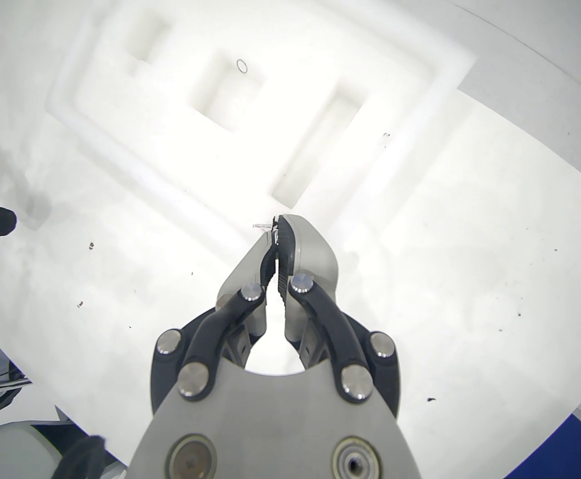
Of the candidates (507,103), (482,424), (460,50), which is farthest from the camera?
(482,424)

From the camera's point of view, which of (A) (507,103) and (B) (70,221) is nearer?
(A) (507,103)

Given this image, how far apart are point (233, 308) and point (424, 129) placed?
0.536ft

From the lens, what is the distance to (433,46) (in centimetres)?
13.1

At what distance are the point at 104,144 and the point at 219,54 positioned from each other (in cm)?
12.5

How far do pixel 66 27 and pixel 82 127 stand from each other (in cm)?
17.5

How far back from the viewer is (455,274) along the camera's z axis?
180 mm

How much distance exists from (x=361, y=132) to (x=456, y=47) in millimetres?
82

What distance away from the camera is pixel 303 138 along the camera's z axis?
0.524ft

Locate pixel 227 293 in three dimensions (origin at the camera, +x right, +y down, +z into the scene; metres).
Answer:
(-0.023, 0.026, 0.089)

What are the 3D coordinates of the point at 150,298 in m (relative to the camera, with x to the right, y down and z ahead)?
(-0.146, 0.075, 0.236)

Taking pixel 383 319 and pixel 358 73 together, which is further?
pixel 383 319

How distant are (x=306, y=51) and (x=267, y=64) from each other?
0.098 ft

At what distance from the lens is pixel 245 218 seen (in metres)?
0.171

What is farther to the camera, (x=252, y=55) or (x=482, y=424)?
(x=482, y=424)

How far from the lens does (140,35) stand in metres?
0.172

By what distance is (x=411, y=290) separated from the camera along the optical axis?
0.617 ft

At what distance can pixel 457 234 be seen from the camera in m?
0.176

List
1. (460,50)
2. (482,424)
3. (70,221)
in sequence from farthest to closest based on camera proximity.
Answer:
(70,221) → (482,424) → (460,50)

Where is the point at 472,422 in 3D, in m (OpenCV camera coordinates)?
(0.191, 0.191, 0.188)

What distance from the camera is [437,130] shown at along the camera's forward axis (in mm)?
171

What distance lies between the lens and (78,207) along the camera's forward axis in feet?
0.792

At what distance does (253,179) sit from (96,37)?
0.644 ft
